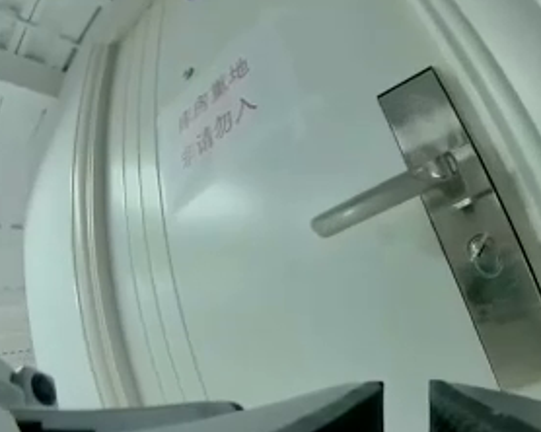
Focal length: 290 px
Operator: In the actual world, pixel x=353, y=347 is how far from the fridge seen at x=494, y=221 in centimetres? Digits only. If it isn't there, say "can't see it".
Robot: can't see it
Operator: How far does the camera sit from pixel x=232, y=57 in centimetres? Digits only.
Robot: 52.3
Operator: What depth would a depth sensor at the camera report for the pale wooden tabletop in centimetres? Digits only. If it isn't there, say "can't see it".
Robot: can't see it
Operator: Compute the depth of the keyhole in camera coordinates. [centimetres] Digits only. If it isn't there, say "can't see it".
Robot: 20.2
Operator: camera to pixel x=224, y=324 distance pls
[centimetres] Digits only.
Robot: 43.9
